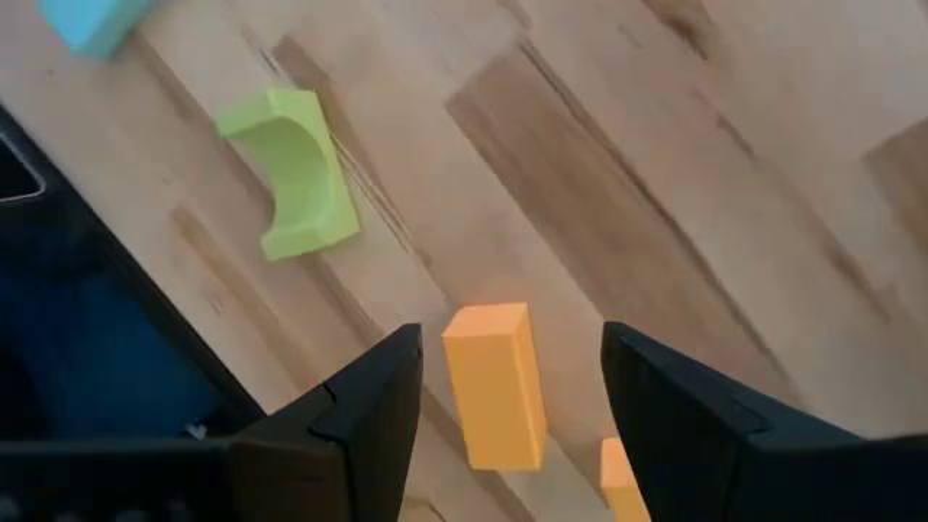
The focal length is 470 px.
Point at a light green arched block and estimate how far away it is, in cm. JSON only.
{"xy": [279, 128], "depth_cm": 17.6}
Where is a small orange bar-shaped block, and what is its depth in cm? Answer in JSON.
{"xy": [487, 334], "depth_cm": 17.5}
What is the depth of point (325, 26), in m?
0.19
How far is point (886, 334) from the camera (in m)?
0.17
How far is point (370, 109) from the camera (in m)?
0.19
